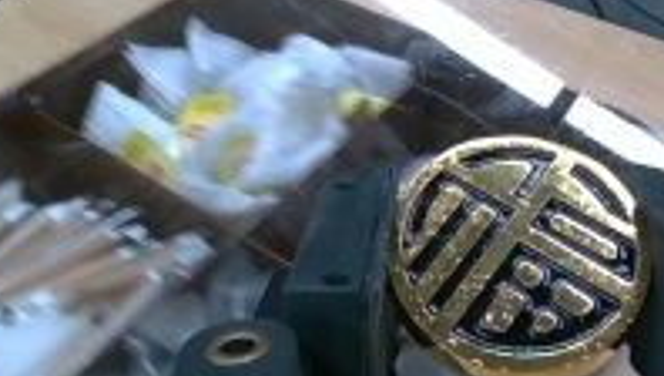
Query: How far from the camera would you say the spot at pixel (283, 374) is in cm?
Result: about 6.5 cm
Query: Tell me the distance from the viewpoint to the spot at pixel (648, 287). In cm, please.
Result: about 8.2 cm
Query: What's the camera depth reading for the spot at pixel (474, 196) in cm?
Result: about 9.3 cm
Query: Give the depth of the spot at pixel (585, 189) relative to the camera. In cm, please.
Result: about 9.0 cm
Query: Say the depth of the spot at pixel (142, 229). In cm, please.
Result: about 28.6 cm
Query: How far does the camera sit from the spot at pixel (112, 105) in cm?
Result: about 33.6 cm
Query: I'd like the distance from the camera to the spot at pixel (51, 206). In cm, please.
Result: about 30.4 cm
